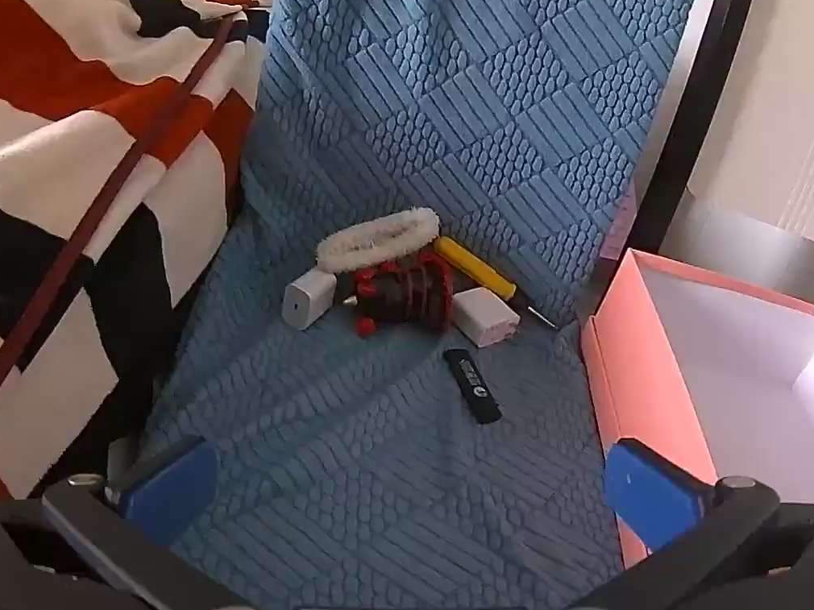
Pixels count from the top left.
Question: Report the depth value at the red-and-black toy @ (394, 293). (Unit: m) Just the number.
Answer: 0.569

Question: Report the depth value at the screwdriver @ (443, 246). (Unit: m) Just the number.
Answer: 0.611

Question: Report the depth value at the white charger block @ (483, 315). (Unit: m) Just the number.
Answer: 0.593

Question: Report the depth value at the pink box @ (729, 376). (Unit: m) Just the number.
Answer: 0.663

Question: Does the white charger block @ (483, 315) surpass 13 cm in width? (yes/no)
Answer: No.

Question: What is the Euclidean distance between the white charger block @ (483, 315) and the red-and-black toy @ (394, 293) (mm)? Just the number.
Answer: 92

